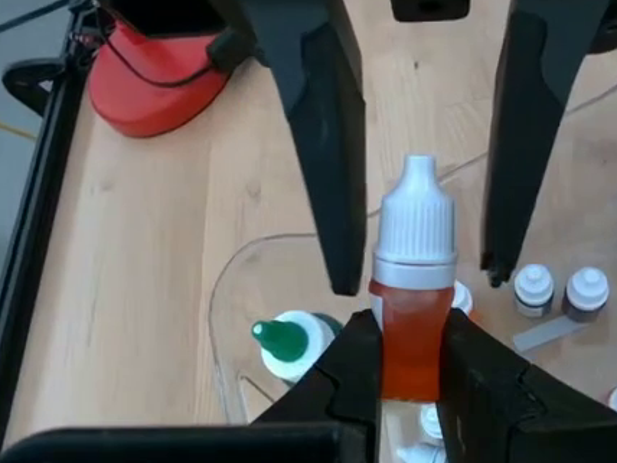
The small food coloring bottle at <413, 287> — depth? I'd estimate 9.0 centimeters.
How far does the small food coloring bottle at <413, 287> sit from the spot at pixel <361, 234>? I get 1.6 centimeters.
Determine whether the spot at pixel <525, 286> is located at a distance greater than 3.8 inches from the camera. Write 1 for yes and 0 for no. 1
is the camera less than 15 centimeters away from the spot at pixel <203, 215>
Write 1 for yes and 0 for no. 0
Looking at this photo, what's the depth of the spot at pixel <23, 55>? 252.8 centimeters, roughly.
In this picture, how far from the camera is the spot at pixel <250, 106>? The camera is 39.4 centimeters from the spot at pixel <250, 106>.
